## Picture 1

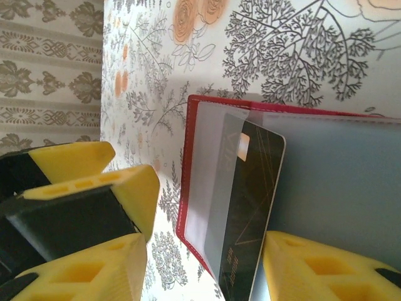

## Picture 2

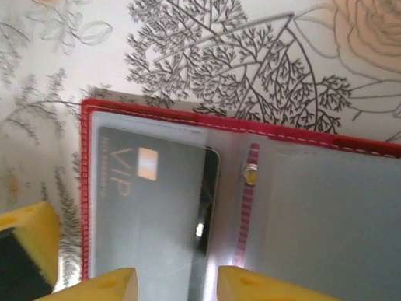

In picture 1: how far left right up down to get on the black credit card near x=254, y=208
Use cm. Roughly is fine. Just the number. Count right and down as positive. [2, -1]
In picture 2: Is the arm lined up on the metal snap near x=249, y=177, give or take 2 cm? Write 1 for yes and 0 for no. 0
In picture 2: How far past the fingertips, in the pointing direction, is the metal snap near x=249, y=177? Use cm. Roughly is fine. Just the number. 2
